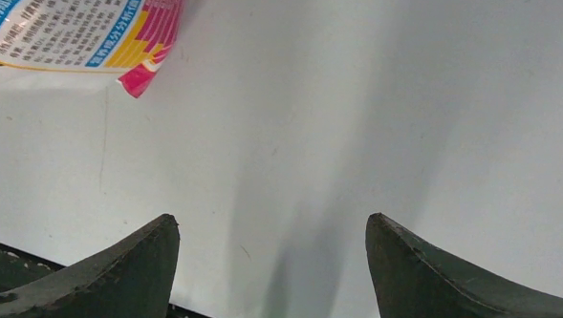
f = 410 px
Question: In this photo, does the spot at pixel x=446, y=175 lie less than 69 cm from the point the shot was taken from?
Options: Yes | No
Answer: Yes

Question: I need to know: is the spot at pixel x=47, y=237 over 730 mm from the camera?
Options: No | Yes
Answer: No

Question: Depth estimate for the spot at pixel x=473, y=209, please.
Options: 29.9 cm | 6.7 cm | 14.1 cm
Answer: 29.9 cm

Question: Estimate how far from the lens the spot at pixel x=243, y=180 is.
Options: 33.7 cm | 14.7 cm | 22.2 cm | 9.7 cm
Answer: 33.7 cm

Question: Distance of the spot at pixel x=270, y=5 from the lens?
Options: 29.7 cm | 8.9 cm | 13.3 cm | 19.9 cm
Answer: 29.7 cm

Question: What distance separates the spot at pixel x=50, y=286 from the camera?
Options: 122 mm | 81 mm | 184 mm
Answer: 81 mm

